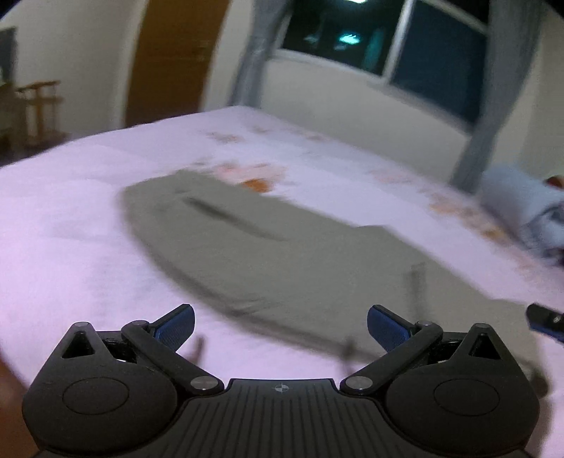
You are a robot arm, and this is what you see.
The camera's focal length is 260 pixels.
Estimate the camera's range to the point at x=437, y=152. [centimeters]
156.3cm
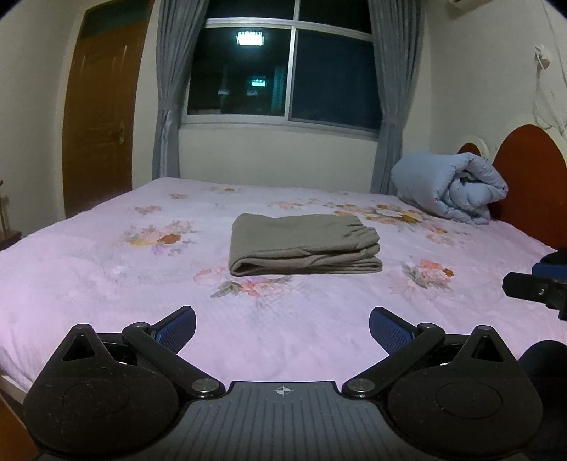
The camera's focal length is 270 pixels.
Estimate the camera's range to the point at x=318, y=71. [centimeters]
174.8cm
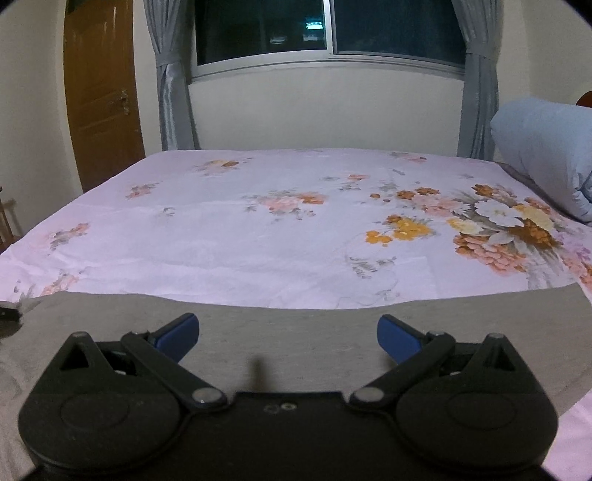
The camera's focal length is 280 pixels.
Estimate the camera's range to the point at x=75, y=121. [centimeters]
148.2cm
